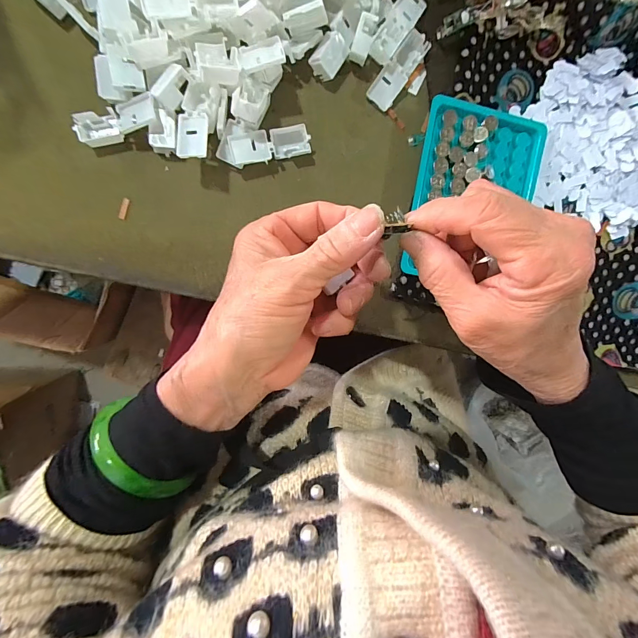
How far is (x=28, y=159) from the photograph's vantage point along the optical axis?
23.2 cm

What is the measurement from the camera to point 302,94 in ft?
0.823

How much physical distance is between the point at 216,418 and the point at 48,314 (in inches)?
25.62

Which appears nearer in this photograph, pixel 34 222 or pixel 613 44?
pixel 34 222

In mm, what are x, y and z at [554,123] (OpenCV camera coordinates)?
(183, -152, 265)

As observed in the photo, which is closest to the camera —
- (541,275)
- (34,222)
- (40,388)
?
(541,275)

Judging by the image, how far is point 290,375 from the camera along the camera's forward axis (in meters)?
0.193

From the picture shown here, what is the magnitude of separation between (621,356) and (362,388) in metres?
0.227

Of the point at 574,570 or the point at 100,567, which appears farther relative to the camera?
the point at 100,567

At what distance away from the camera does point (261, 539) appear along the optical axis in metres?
0.155

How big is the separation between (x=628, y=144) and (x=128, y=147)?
14.90 inches

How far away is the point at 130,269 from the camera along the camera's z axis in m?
0.245

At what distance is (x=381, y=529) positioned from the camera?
14.5cm

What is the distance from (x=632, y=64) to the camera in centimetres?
27.0

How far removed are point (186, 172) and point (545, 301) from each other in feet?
0.778

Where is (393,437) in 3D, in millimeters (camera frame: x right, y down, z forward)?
(48, 76, 219)

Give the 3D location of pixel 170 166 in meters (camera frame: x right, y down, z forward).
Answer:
(-0.105, -0.109, 0.242)

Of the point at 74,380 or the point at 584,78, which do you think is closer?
the point at 584,78

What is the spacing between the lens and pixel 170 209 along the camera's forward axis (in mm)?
245

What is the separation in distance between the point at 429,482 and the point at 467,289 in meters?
0.119

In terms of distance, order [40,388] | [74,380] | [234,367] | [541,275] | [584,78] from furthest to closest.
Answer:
[74,380] > [40,388] > [584,78] > [234,367] > [541,275]

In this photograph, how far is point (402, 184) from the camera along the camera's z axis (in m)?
0.267

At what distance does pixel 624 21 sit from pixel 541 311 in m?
0.271
